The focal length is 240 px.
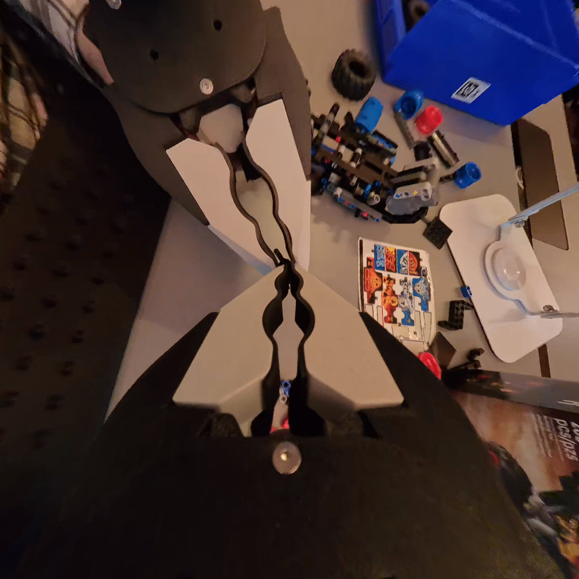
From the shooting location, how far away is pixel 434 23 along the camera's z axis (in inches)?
11.02

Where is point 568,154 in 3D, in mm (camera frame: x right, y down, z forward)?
(561, -272, 488)

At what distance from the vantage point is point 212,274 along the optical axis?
227 millimetres

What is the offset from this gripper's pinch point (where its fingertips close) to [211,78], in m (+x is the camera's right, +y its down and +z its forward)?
(-0.037, -0.082, -0.041)

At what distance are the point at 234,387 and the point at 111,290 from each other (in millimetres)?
169

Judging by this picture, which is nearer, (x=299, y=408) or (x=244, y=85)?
(x=244, y=85)

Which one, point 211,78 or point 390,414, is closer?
point 390,414

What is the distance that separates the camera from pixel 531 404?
0.627ft

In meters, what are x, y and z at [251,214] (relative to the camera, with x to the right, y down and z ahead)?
(-0.039, -0.077, 0.251)

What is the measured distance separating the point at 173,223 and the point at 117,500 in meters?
0.221

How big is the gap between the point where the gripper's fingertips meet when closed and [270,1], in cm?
40.2

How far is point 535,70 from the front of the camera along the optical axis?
0.333m

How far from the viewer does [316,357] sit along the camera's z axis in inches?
3.01

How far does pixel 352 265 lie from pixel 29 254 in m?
0.276

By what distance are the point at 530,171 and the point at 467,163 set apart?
193 mm

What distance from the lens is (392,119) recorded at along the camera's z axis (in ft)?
1.139

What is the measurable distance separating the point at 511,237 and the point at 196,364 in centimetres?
47.4

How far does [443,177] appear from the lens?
0.344m

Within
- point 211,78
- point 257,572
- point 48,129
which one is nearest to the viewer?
point 257,572

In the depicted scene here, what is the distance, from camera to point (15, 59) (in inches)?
7.28

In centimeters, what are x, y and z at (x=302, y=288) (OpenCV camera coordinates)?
(0.6, -0.1, 11.1)

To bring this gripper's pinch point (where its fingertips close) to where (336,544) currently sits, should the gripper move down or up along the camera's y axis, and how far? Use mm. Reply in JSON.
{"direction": "down", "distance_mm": 56}

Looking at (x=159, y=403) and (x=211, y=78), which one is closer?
(x=159, y=403)

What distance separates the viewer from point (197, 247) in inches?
8.96

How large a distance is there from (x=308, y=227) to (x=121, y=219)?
0.154 m

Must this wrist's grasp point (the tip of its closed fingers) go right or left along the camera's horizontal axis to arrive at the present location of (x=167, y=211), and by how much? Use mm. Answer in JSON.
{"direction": "left", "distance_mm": 114}

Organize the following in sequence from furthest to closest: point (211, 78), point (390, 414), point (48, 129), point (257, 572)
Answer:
point (48, 129) → point (211, 78) → point (390, 414) → point (257, 572)
